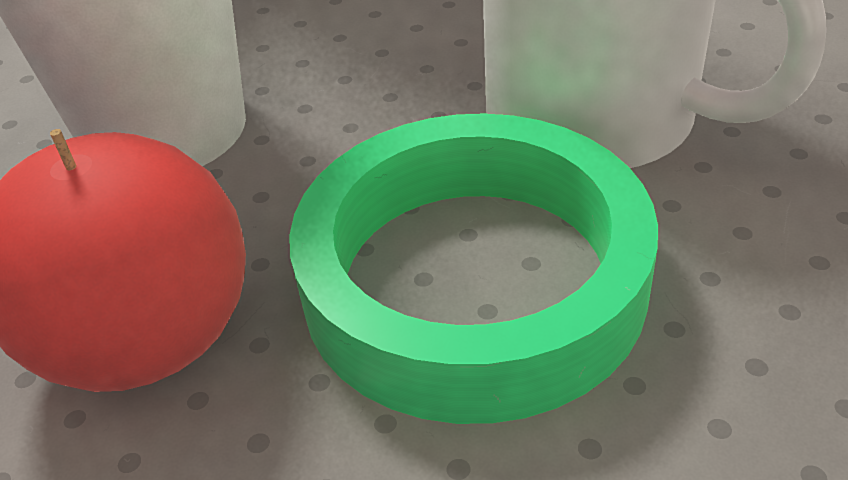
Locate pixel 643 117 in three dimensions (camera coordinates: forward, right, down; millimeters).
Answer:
(272, 69, -39)

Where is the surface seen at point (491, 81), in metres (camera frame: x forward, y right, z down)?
(0.292, 0.023, -0.054)

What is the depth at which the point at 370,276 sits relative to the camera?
0.257 meters

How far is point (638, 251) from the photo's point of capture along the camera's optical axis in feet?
0.732

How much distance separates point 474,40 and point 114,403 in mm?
202

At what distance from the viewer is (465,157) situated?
0.270 meters

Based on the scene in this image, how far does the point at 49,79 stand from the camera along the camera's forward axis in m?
0.272

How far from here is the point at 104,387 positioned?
0.211 metres

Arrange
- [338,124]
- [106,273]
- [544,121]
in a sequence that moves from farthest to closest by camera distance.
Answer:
[338,124] > [544,121] > [106,273]

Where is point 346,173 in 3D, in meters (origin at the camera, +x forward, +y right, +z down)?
(0.255, -0.023, -0.020)

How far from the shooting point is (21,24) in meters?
0.255

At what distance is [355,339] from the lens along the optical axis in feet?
0.686

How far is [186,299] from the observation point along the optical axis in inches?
8.01

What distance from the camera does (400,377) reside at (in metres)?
0.210

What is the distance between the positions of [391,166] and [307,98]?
0.082 m

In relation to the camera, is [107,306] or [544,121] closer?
[107,306]

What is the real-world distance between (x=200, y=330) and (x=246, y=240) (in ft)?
0.215

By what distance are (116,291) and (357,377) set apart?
0.208 feet

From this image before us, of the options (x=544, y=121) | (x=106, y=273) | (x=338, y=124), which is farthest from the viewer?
(x=338, y=124)

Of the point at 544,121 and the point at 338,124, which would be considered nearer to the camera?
the point at 544,121

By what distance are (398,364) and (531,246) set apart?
0.073 m

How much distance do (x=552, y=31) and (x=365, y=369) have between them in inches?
4.50
